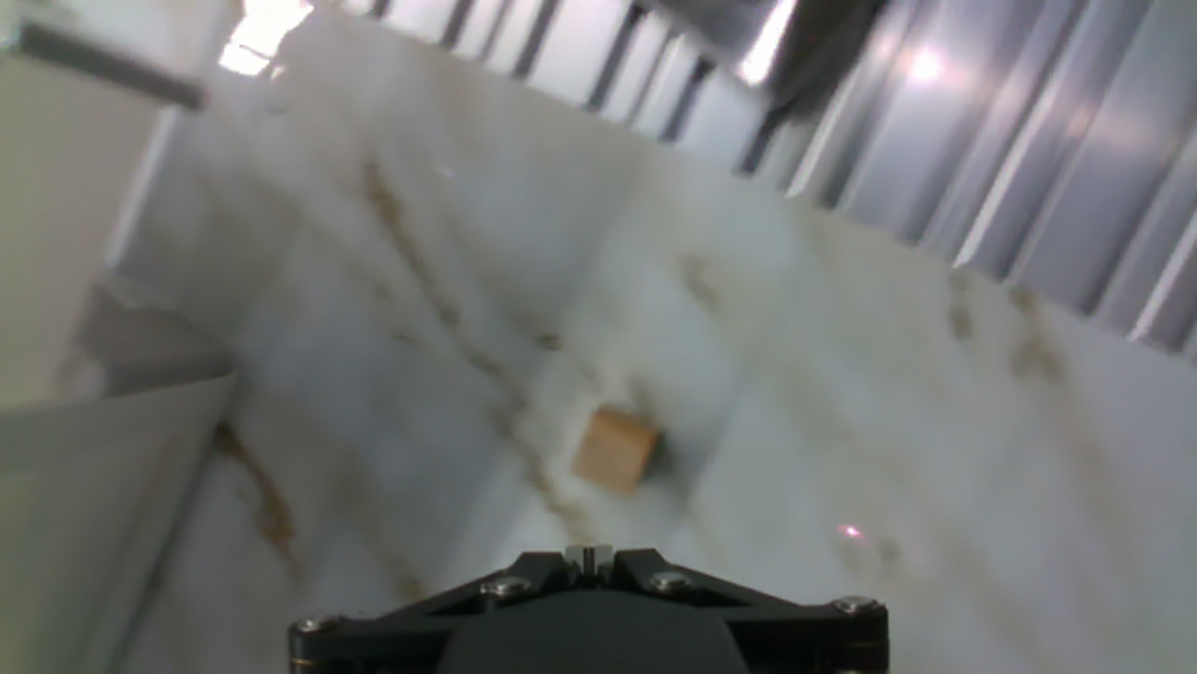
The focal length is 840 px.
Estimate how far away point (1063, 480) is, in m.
0.374
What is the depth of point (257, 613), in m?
0.443
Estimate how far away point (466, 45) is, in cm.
41.2
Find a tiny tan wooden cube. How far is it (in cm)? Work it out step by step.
Pixel: (621, 440)
Opposite edges: (602, 483), (629, 416)
Span in the image = √((629 - 602)² + (483 - 416)²) = 72 px
Real span ≈ 3.3 cm
Distance = focal length · real span / span in the image = 840 · 3.3 / 72 = 38.5 cm
